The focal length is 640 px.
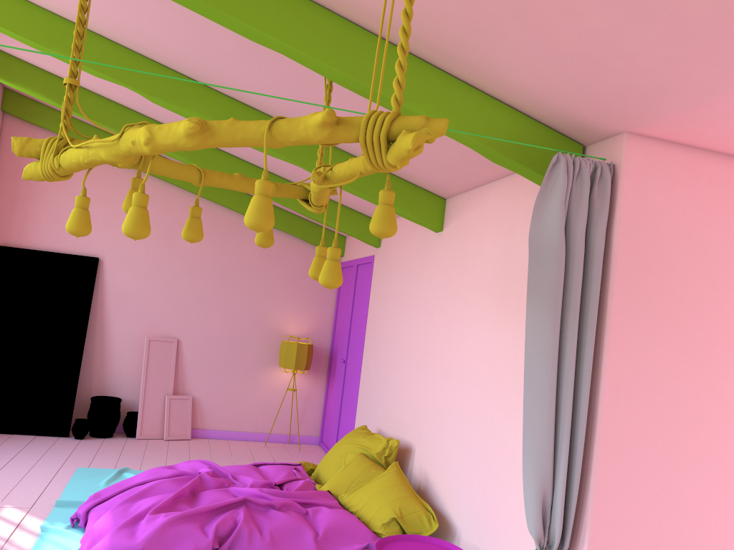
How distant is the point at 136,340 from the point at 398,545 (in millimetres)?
5362

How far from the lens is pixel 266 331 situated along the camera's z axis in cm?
871

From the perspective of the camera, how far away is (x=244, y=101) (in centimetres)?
499

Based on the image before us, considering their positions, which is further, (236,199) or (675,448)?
(236,199)

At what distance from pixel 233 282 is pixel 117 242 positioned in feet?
5.12

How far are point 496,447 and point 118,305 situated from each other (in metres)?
5.80

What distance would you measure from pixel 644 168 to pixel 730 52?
36.3 inches

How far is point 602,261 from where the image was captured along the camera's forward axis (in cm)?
322

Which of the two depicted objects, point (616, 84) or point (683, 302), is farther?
point (683, 302)

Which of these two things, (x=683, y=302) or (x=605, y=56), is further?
(x=683, y=302)

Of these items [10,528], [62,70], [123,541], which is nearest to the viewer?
[123,541]

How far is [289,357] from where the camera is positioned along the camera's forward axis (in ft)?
27.2

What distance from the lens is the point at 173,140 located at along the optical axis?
7.18 feet

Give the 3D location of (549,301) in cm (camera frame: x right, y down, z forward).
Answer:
(92, 10, 321)

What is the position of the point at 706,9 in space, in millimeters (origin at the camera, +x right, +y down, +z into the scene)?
(1189, -956, 2227)

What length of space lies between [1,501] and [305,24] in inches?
180

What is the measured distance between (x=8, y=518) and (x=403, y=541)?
306 cm

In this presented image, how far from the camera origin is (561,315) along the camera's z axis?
10.6 feet

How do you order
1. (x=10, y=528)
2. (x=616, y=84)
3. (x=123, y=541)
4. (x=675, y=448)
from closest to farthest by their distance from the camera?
1. (x=616, y=84)
2. (x=675, y=448)
3. (x=123, y=541)
4. (x=10, y=528)

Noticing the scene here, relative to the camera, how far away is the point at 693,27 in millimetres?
2337

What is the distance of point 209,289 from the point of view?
27.9ft

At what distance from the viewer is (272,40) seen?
3113 millimetres

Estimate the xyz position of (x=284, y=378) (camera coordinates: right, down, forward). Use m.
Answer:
(-1.14, 1.33, 8.76)
